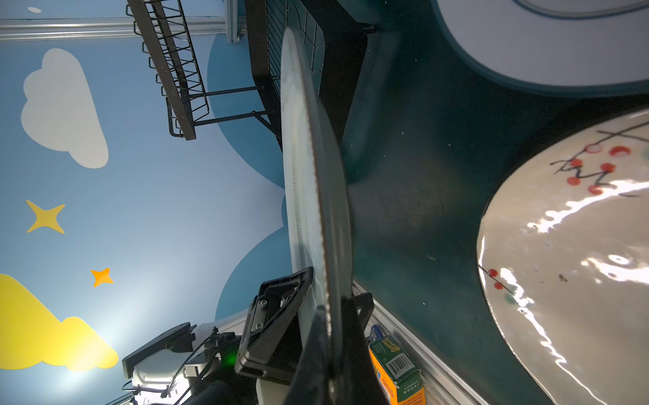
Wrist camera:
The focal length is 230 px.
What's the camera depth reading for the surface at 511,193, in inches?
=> It's roughly 6.0 in from the lens.
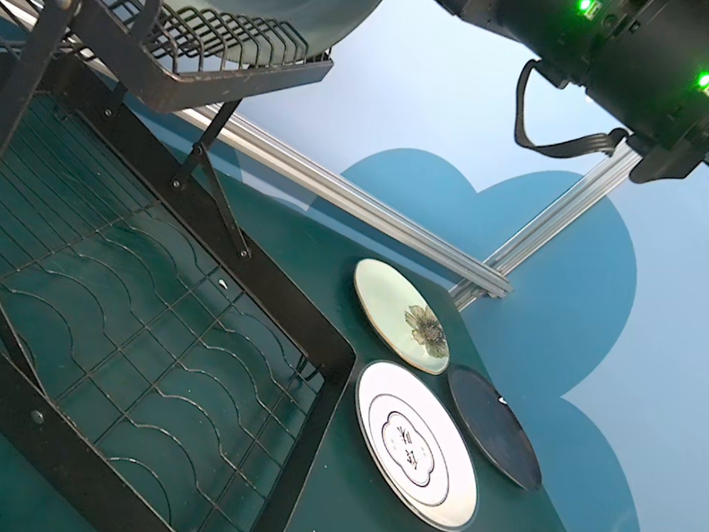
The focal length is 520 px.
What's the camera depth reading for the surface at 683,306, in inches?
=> It's roughly 33.7 in from the lens.
